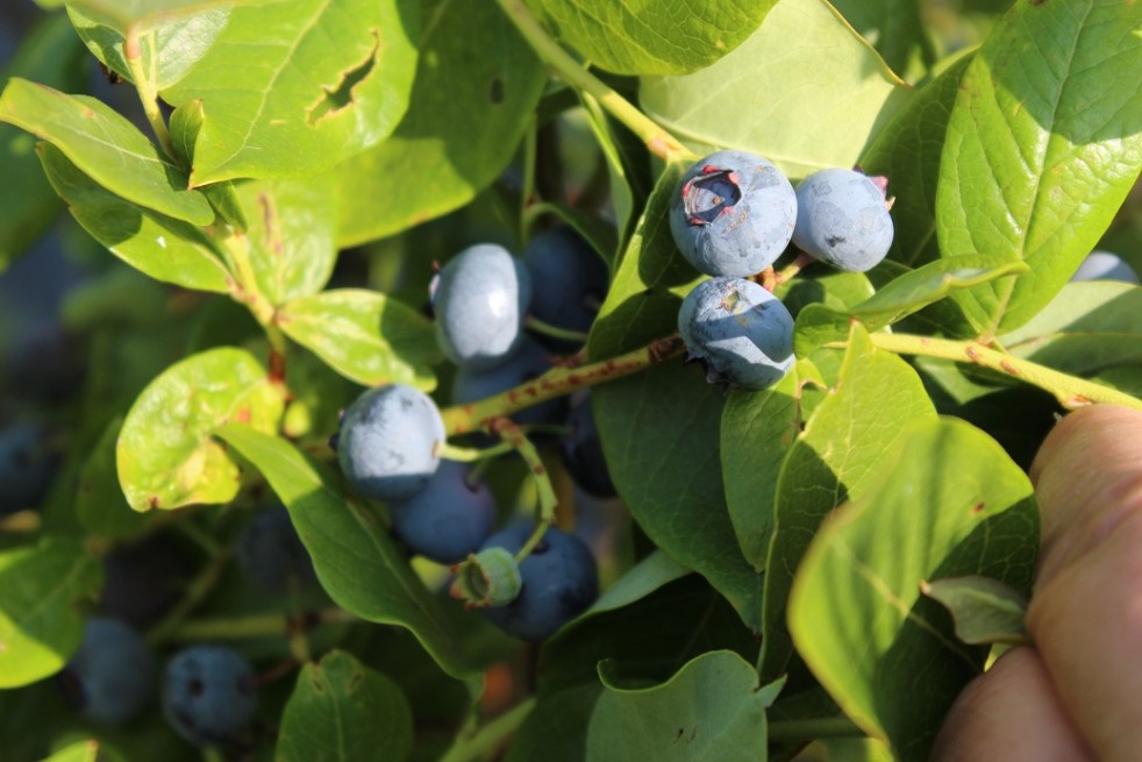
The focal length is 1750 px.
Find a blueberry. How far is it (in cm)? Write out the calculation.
Location: (733, 214)
Edge pixels: (683, 255), (780, 172)
Size in pixels = sqrt((780 - 683)**2 + (255 - 172)**2) = 128 px
True size ~ 1.5 cm
Distance = focal length * true size / size in pixels = 1750 * 1.5 / 128 = 20.5 cm
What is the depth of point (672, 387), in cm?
21.7
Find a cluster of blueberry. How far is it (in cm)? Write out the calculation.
Location: (487, 368)
Edge pixels: (484, 612), (505, 249)
Size in pixels = sqrt((505 - 484)**2 + (612 - 249)**2) = 364 px
True size ~ 4.8 cm
Distance = focal length * true size / size in pixels = 1750 * 4.8 / 364 = 23.1 cm
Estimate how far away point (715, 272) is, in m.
0.200
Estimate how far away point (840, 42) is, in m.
0.217
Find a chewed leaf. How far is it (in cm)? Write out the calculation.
Location: (187, 426)
Edge pixels: (129, 501), (254, 358)
Size in pixels = sqrt((254 - 129)**2 + (501 - 358)**2) = 190 px
True size ~ 2.4 cm
Distance = focal length * true size / size in pixels = 1750 * 2.4 / 190 = 22.1 cm
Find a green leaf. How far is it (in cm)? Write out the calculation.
Location: (835, 467)
Edge pixels: (762, 673), (887, 355)
Size in pixels = sqrt((887 - 762)**2 + (673 - 355)**2) = 342 px
True size ~ 3.7 cm
Distance = focal length * true size / size in pixels = 1750 * 3.7 / 342 = 18.9 cm
